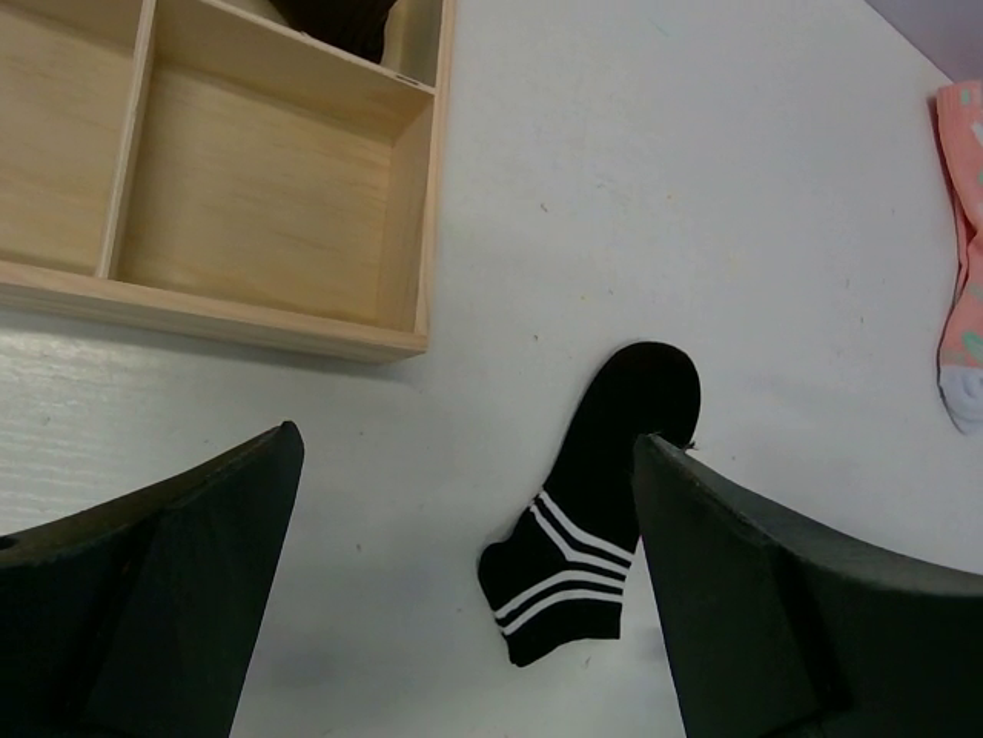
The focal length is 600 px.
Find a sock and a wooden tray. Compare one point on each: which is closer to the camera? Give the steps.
Sock: pixel (550, 580), depth: about 31.7 cm
Wooden tray: pixel (217, 176), depth: about 25.1 cm
Compare the depths: 25.1 < 31.7
Closer: wooden tray
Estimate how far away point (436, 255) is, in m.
0.304
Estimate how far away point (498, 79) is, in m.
0.336
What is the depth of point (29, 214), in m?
0.215
